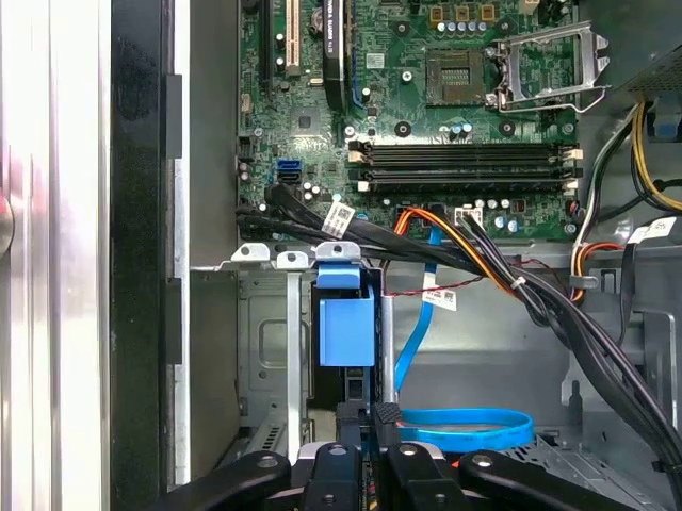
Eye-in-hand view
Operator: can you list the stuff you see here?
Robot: there's a green motherboard, black memory slots, a metal socket bracket, black, yellow and orange wires, a flat blue cable, a blue plastic part, a metal case and a black gripper.
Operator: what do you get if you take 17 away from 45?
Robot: 45 minus 17 is 28.
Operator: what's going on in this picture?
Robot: a black gripper is reaching into an open computer case, with a green motherboard, bundles of cables and a blue plastic part in view.
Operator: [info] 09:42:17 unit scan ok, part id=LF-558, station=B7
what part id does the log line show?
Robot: LF-558
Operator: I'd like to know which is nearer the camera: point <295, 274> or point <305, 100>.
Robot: Point <295, 274>
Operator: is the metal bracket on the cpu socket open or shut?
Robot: it's open, swung away to the side of the socket.
